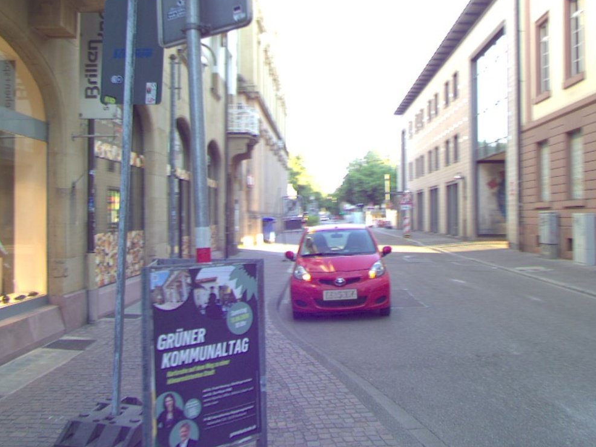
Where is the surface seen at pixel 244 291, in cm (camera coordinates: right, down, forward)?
(-106, 128, 1191)

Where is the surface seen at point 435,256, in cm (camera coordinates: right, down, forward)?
(507, 115, 2236)

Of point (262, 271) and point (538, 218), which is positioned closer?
point (262, 271)

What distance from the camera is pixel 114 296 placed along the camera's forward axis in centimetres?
939

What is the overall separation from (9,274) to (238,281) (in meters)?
6.33

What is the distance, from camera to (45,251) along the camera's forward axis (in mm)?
7502

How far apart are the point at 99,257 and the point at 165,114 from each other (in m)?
4.11

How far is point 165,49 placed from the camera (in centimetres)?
341

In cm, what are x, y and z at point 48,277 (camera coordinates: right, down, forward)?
(-314, 65, 756)

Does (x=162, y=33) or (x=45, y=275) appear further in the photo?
(x=45, y=275)

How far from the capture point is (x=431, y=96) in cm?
4400

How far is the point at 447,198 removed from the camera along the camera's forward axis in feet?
128

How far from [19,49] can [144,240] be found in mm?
5347

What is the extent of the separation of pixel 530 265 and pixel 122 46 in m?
16.3

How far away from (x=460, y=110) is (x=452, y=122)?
2.24 metres

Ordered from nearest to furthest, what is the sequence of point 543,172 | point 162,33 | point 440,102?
1. point 162,33
2. point 543,172
3. point 440,102

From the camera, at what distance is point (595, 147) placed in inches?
696

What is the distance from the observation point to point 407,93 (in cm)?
5164

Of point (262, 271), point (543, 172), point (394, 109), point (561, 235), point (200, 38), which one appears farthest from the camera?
point (394, 109)

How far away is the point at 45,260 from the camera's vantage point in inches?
295

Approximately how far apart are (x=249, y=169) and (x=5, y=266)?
2178 cm

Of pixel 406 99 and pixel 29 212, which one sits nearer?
pixel 29 212

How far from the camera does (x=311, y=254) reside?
973 cm
